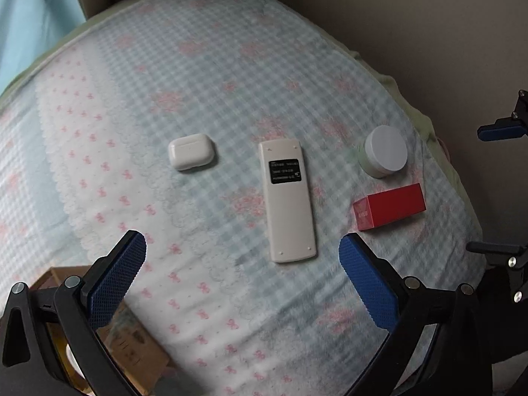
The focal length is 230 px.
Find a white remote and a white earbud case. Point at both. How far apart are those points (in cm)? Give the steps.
White remote: pixel (288, 200), depth ~ 30.4 cm
White earbud case: pixel (191, 153), depth ~ 32.3 cm
Gap across the image ~ 15.0 cm
Depth gap = 32.3 - 30.4 = 1.9 cm
Straight-line distance = sqrt(gap across the image**2 + depth gap**2) = sqrt(15.0**2 + 1.9**2) = 15.1 cm
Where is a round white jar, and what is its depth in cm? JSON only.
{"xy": [384, 156], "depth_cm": 29.1}
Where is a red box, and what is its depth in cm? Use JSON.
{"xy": [389, 207], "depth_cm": 26.3}
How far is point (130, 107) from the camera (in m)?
0.362
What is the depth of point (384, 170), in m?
0.291
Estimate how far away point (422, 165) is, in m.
0.324
